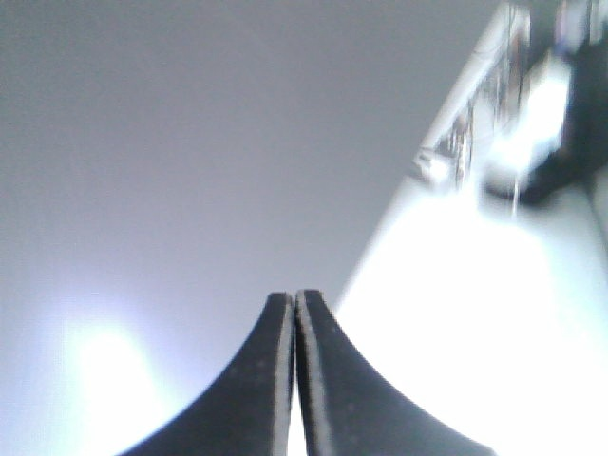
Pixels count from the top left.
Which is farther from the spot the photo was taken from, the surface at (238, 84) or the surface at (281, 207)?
the surface at (281, 207)
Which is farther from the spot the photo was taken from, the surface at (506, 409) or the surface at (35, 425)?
the surface at (506, 409)
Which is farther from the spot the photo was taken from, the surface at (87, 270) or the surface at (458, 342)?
the surface at (458, 342)
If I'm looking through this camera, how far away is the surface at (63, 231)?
27.8 centimeters
